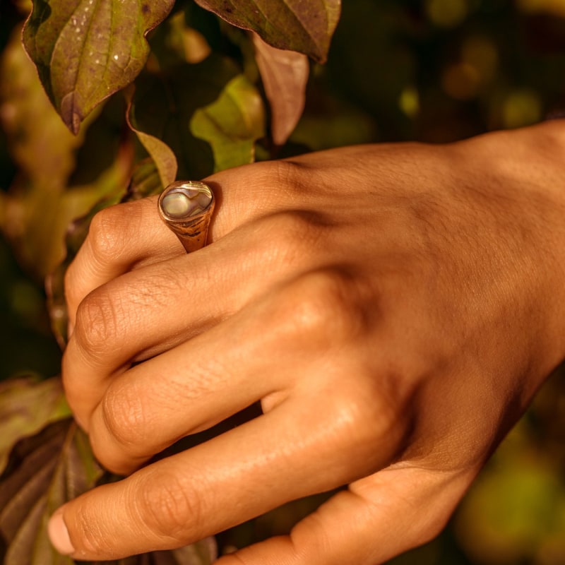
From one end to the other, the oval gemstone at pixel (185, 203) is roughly 12 millimetres.
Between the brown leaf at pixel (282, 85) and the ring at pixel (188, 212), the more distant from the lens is the brown leaf.
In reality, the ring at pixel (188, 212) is 17 millimetres wide.
